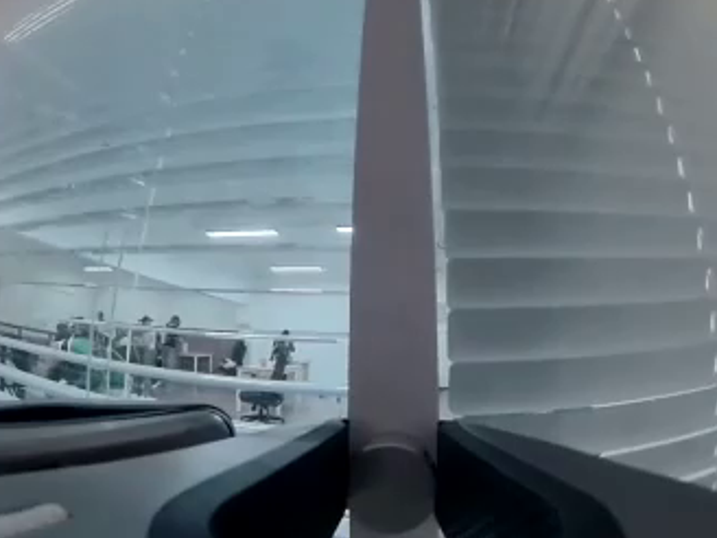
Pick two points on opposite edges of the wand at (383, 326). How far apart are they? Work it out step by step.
Physical span ≈ 2.9 cm
Opposite edges: (350, 326), (436, 326)
Apparent span = 436 - 350 = 86 px
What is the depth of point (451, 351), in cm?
14.1
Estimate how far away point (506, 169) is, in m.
0.16
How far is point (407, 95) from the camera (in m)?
0.13
